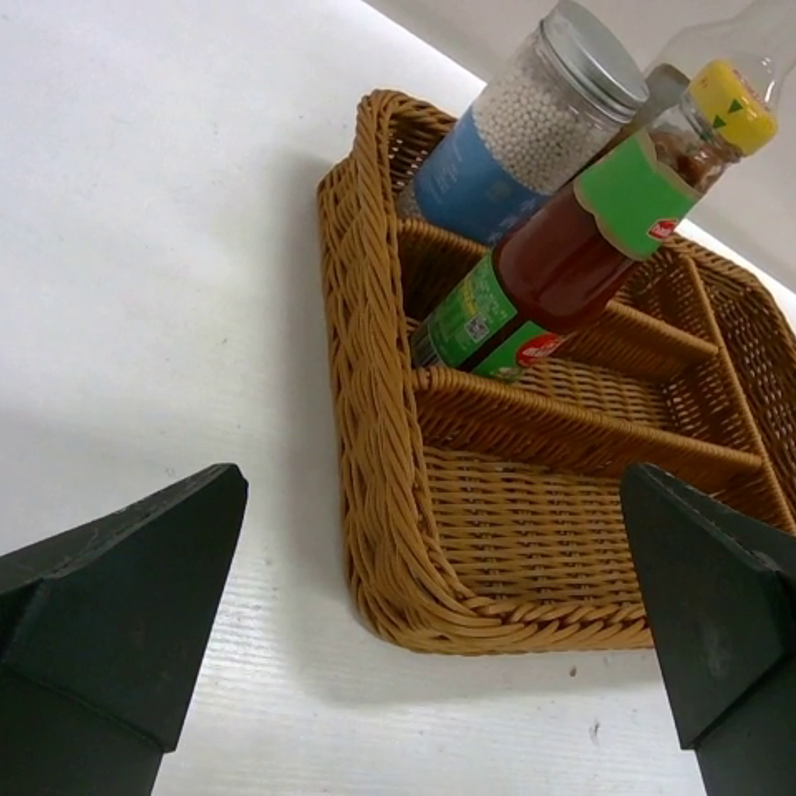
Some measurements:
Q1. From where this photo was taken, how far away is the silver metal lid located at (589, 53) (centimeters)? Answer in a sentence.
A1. I'd estimate 26.4 centimeters.

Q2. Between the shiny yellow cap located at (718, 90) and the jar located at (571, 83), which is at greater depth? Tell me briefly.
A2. The jar.

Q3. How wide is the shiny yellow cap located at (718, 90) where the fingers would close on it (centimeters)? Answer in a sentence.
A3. I'd say 1.8 centimeters.

